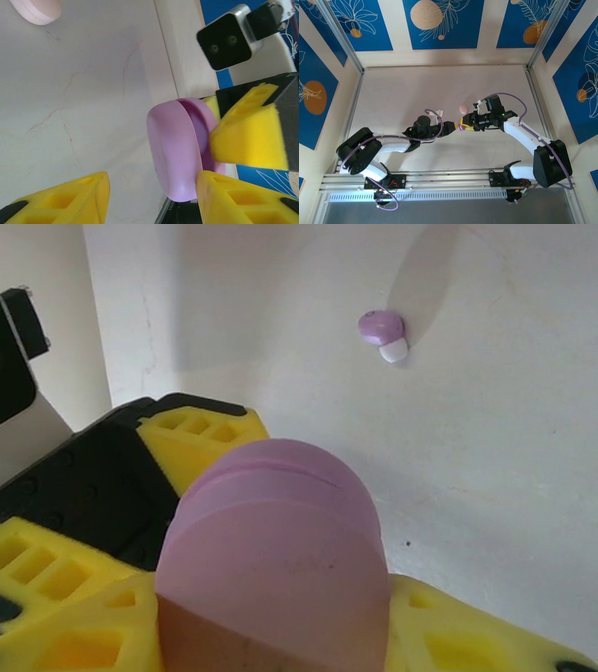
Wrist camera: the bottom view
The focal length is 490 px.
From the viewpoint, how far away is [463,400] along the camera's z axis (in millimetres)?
208

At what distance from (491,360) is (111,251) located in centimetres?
48.2

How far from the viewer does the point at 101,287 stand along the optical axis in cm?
59.6

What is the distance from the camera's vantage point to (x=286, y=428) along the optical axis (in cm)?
32.5

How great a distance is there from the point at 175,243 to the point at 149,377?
0.174m

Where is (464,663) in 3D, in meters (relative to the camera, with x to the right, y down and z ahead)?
(0.023, 0.030, 0.070)

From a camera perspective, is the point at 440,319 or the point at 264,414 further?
the point at 264,414

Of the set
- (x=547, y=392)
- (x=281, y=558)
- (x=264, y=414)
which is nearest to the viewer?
(x=281, y=558)

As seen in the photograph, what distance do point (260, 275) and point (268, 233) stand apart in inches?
1.06

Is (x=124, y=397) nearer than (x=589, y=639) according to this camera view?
No

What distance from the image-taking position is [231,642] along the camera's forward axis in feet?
0.259

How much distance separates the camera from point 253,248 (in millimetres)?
305

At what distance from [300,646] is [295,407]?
23.9 cm

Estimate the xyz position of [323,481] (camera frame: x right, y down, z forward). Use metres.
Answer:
(0.004, 0.006, 0.082)

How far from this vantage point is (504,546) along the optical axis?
21.1 cm

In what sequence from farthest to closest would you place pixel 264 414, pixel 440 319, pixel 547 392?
pixel 264 414
pixel 440 319
pixel 547 392

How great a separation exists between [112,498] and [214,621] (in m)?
0.115

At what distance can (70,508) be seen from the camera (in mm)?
170

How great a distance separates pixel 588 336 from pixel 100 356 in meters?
0.680

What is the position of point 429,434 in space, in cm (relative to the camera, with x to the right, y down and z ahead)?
(5.9, -0.6, 22.8)

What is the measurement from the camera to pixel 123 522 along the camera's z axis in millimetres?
186

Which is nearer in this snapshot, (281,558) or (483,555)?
(281,558)

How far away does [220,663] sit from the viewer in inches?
3.16
